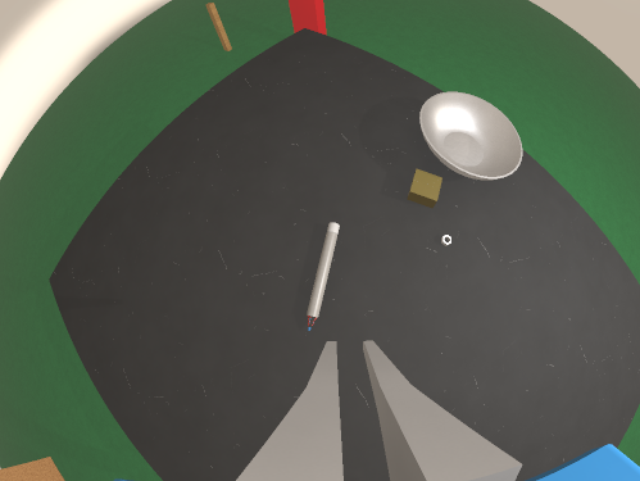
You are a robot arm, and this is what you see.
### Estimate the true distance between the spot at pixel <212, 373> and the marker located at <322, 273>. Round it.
20 cm

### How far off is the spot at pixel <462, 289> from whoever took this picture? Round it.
33 cm

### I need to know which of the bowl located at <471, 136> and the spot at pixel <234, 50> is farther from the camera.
The spot at pixel <234, 50>

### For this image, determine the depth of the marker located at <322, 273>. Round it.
34 cm

